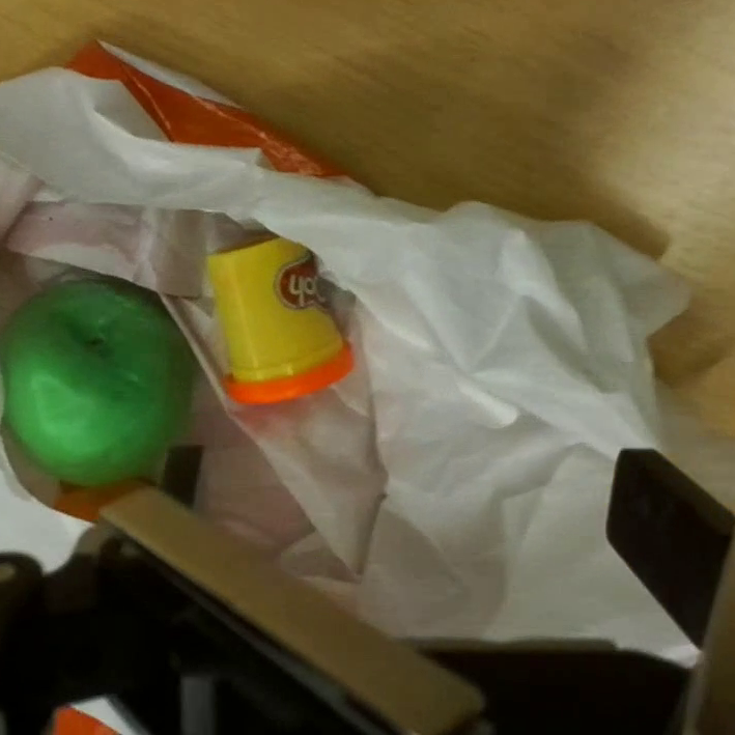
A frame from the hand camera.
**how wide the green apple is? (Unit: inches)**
2.9 inches

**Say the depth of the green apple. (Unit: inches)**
10.9 inches

